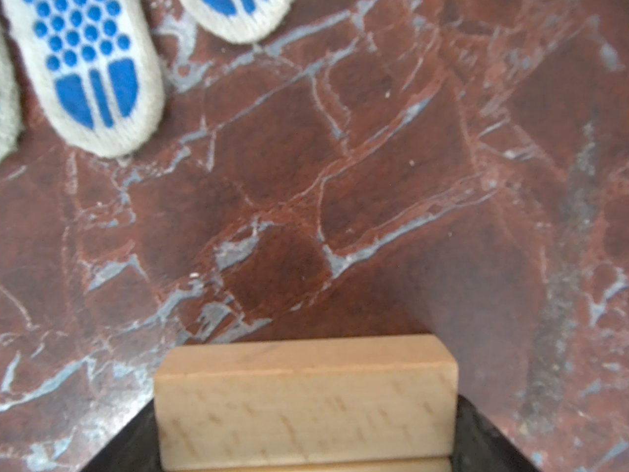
<question>I'd like the distance from the camera to point 243,376.
[A] 82 mm
[B] 138 mm</question>
<answer>A</answer>
<question>Could you estimate how far point 1,249 is from the camera?
[A] 127 mm
[B] 87 mm</question>
<answer>B</answer>
<question>camera to point 271,4 distance pls
[A] 113 mm
[B] 75 mm</question>
<answer>B</answer>
<question>Taking depth into account, what's the distance between point 1,249 and point 69,378?
[A] 38 mm
[B] 22 mm</question>
<answer>A</answer>
